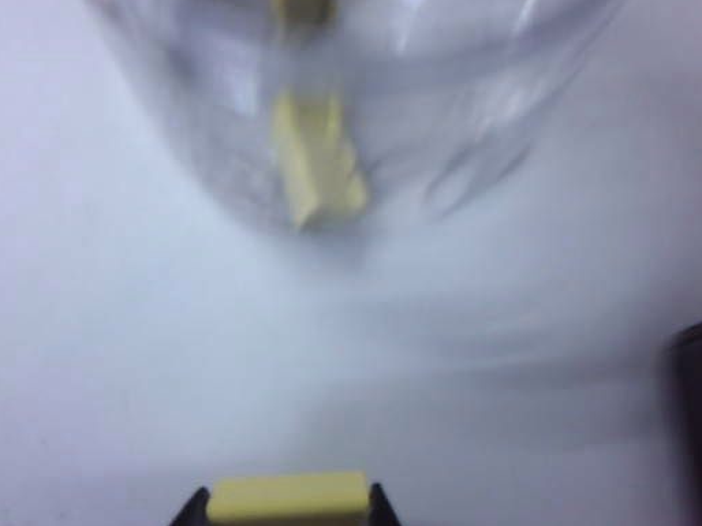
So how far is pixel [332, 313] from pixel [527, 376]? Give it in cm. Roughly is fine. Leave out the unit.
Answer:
4
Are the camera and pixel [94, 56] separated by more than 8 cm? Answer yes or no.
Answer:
Yes.
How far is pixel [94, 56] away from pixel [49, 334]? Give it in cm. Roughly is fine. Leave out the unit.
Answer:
7
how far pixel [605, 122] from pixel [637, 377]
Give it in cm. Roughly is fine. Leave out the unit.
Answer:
6
